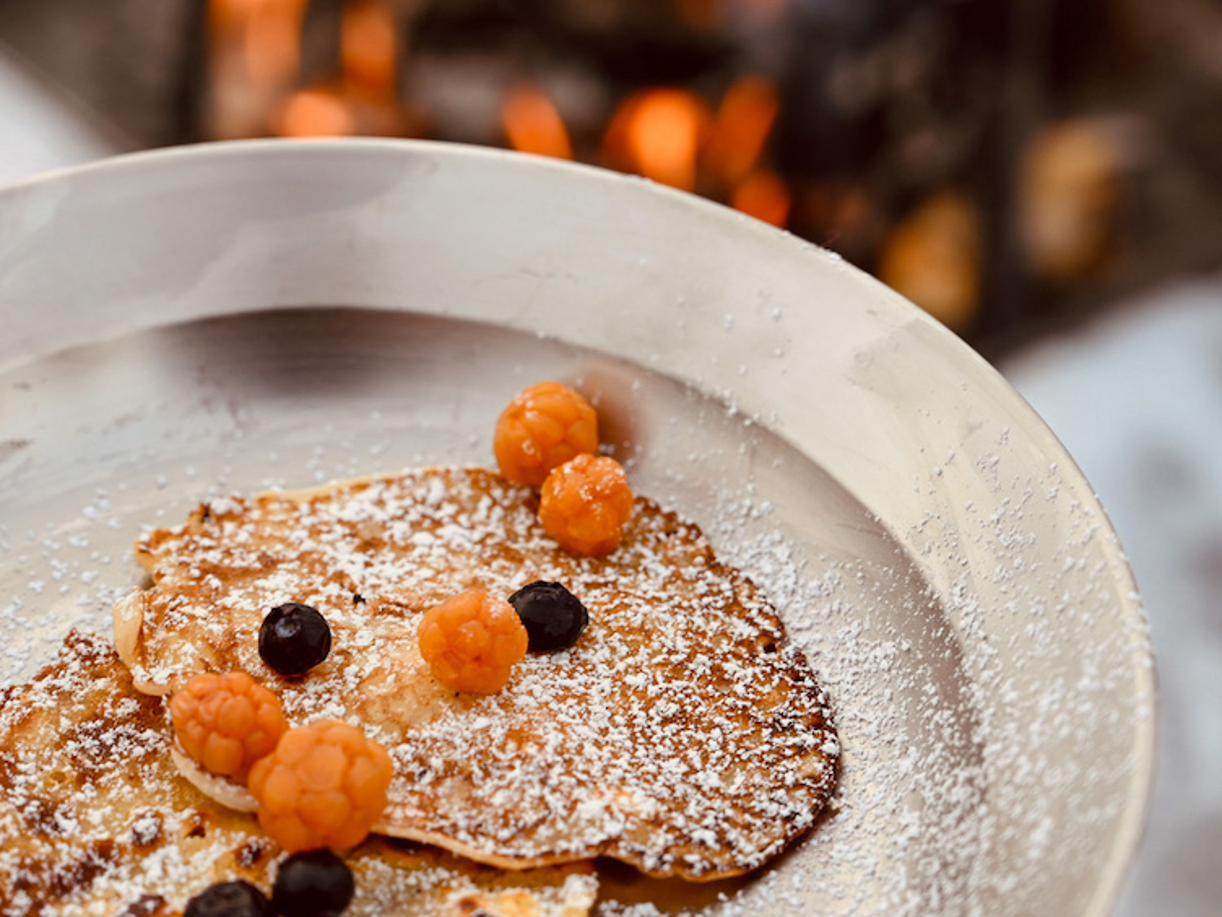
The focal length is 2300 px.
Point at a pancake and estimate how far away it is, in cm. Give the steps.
Pixel: (566, 725)
Endpoints: (138, 543), (834, 777)
Span in pixels = sqrt((834 - 138)^2 + (777 - 543)^2) = 734 px
Physical span ≈ 9.7 cm
Distance = focal length * physical span / span in pixels = 2300 * 9.7 / 734 = 30.4 cm
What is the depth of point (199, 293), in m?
0.347
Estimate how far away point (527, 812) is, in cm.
28.7
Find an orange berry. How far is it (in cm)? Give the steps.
Pixel: (322, 787)
Endpoints: (259, 820), (385, 755)
Span in pixels = sqrt((385 - 259)^2 + (820 - 755)^2) = 142 px
Physical span ≈ 1.7 cm
Distance = focal length * physical span / span in pixels = 2300 * 1.7 / 142 = 27.5 cm
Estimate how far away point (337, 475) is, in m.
0.338
